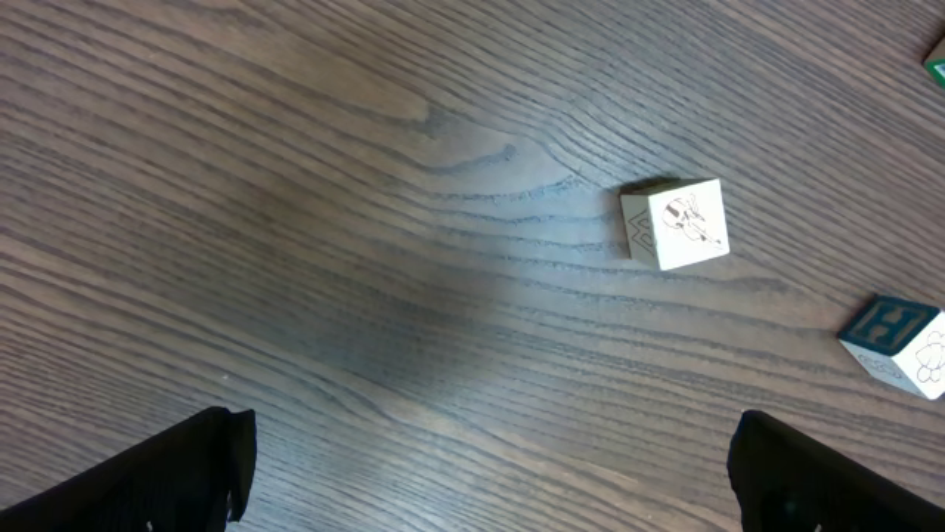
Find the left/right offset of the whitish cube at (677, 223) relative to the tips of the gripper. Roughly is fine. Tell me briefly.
It comes to 80 mm to the right.
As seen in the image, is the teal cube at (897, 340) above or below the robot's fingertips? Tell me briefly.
The teal cube at (897, 340) appears above the robot's fingertips in the image.
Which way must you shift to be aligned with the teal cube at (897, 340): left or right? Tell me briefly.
Right.
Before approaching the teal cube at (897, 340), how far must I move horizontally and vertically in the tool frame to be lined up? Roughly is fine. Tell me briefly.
Go 191 mm to the right and 52 mm down.
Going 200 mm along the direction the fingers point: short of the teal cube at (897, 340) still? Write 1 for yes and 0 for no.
0
